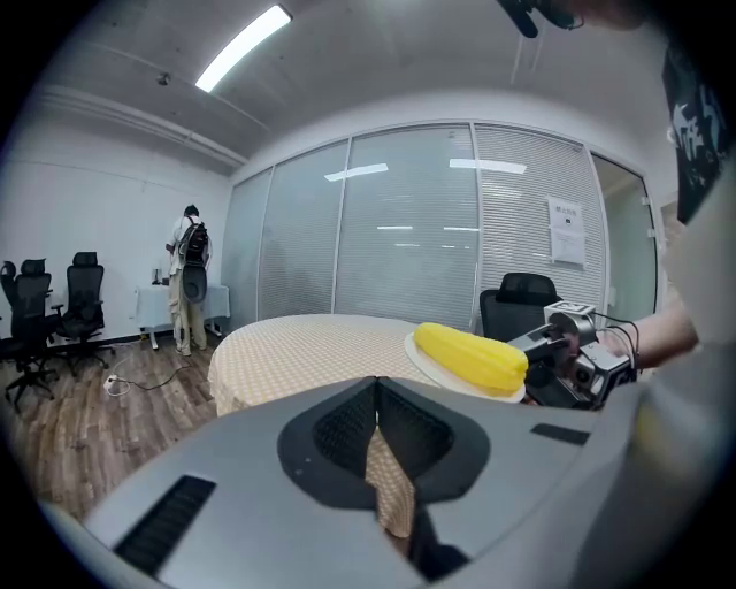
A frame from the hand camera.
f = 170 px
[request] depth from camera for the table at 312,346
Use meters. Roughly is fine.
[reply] 0.6 metres
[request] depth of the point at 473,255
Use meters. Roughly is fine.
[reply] 1.1 metres
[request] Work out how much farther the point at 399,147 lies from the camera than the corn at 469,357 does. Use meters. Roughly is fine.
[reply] 1.0 metres
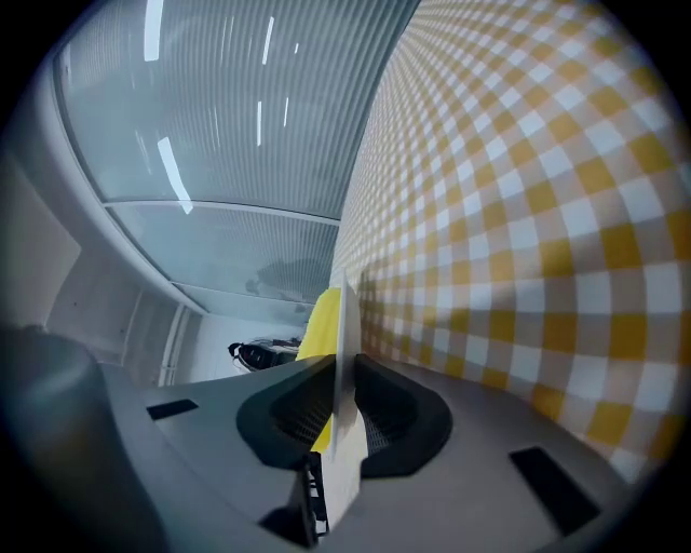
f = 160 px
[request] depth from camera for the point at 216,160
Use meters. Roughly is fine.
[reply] 0.4 metres
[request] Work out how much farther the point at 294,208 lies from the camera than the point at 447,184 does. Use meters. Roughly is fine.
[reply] 0.6 metres
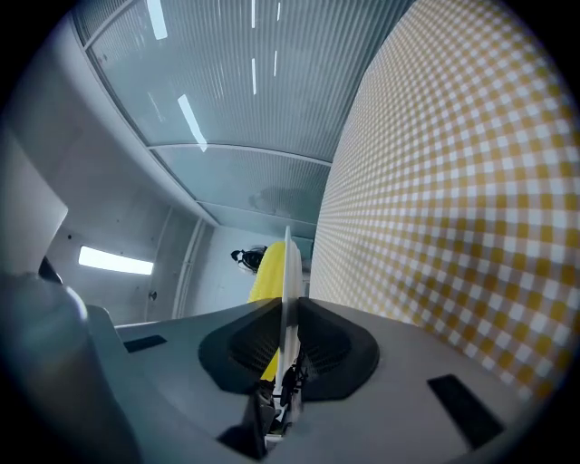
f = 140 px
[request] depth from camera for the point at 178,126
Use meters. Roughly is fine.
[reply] 0.7 metres
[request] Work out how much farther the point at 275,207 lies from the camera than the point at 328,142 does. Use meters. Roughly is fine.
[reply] 1.0 metres
